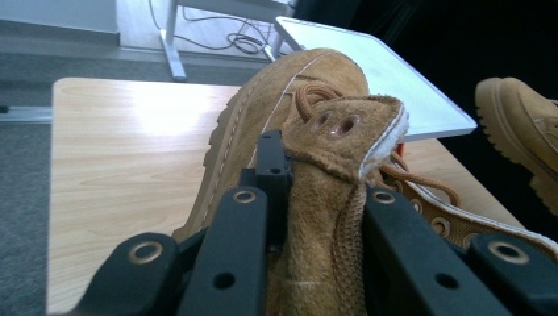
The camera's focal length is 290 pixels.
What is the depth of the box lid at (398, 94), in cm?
44.2
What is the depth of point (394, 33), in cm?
151.9
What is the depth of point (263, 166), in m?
0.087
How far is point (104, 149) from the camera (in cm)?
36.0
